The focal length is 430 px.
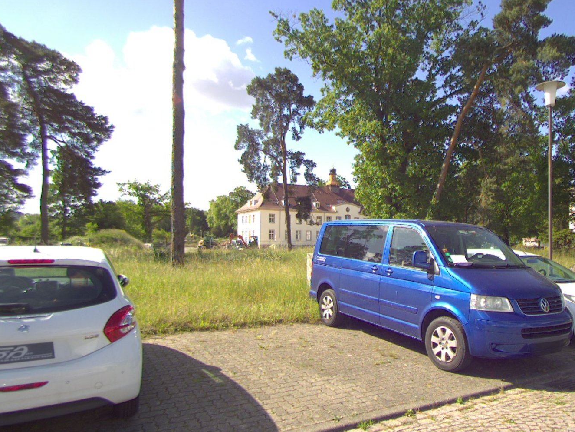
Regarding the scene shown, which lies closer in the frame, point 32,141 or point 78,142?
point 32,141

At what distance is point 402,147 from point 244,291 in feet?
101

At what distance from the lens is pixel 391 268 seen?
6249 mm

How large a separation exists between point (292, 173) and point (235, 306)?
4528 cm

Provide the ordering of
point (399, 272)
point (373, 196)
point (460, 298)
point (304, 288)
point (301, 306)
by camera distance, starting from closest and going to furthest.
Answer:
1. point (460, 298)
2. point (399, 272)
3. point (301, 306)
4. point (304, 288)
5. point (373, 196)

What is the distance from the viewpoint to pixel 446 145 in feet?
111

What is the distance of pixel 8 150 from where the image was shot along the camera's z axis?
44.3 meters

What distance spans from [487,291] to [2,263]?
4.83 meters

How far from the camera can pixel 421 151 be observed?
3937 cm

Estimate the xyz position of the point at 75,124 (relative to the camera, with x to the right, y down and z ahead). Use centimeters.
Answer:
(-2068, -856, 4492)

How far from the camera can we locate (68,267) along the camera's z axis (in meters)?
3.89

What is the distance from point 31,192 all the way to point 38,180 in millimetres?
8706

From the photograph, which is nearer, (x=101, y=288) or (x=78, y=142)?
(x=101, y=288)

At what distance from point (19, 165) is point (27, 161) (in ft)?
2.77

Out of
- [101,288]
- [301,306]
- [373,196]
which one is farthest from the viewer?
[373,196]

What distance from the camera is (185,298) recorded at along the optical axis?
27.8 ft

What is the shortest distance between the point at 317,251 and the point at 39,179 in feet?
135

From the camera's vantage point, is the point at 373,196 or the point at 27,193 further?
the point at 27,193

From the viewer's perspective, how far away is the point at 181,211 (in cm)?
1667

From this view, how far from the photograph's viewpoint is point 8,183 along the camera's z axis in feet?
162

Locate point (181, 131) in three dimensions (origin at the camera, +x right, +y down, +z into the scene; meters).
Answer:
(-3.96, -3.05, 16.80)

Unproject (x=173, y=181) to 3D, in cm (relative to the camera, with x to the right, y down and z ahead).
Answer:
(-420, -121, 1656)

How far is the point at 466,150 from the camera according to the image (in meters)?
37.8
